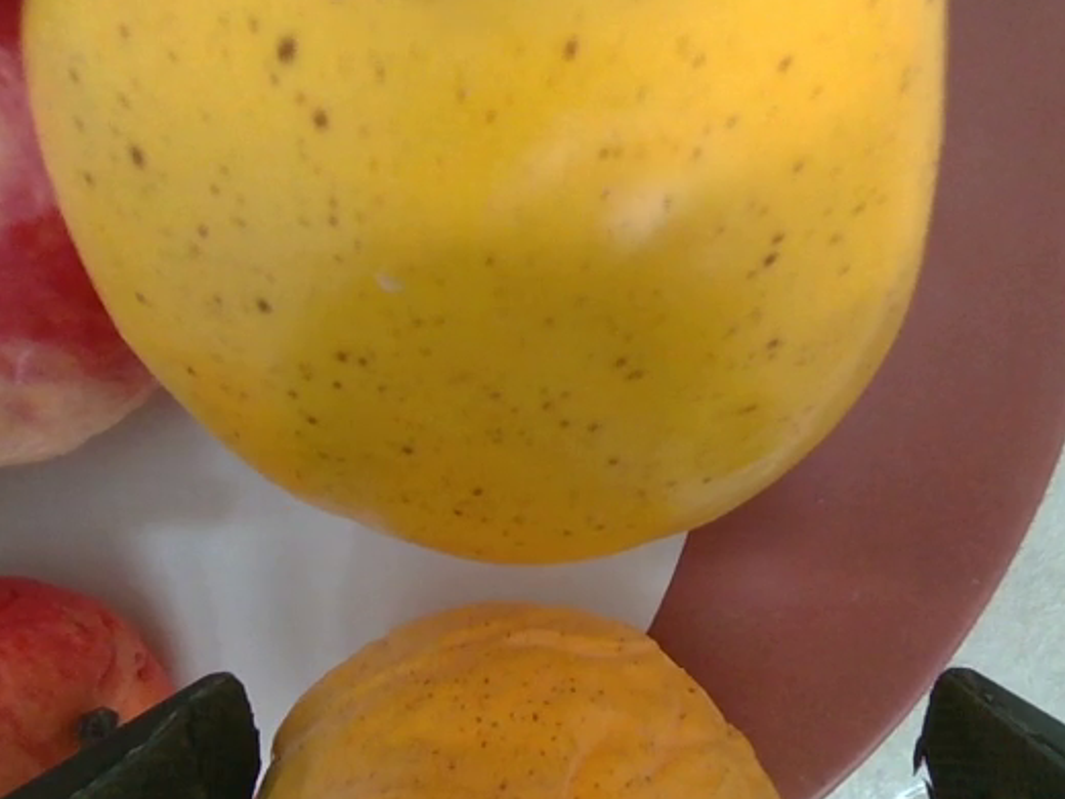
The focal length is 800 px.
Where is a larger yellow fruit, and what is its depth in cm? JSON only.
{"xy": [519, 246], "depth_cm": 4.7}
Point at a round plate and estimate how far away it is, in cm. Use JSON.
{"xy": [820, 605], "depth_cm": 12.0}
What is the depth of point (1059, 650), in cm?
12.4
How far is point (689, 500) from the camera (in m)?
0.065
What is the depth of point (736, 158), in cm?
4.8
